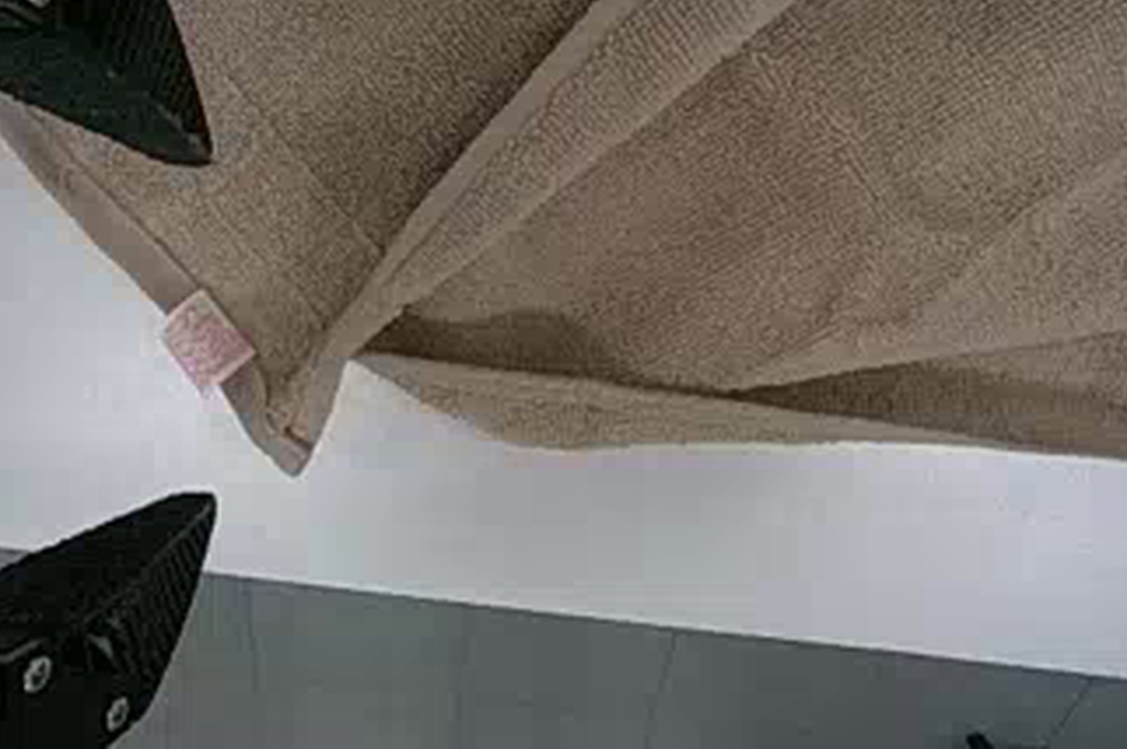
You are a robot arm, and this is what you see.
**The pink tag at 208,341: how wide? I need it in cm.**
2 cm

